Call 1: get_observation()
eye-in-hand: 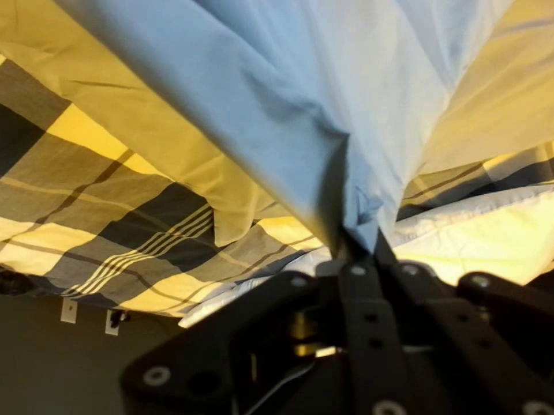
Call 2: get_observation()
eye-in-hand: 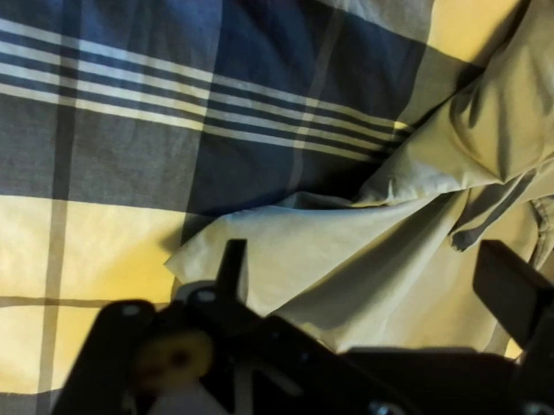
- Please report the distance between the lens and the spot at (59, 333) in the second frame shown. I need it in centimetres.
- ~30.3 centimetres
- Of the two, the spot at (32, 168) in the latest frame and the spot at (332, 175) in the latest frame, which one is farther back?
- the spot at (332, 175) in the latest frame
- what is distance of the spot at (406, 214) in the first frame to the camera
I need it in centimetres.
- ~61.7 centimetres
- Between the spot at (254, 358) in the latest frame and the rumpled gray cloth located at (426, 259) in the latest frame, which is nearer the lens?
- the spot at (254, 358) in the latest frame
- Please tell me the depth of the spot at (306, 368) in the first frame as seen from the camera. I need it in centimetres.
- ~12.1 centimetres
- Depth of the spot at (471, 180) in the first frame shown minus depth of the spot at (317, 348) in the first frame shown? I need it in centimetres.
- ~45.9 centimetres
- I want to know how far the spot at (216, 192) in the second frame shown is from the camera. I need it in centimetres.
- ~30.2 centimetres
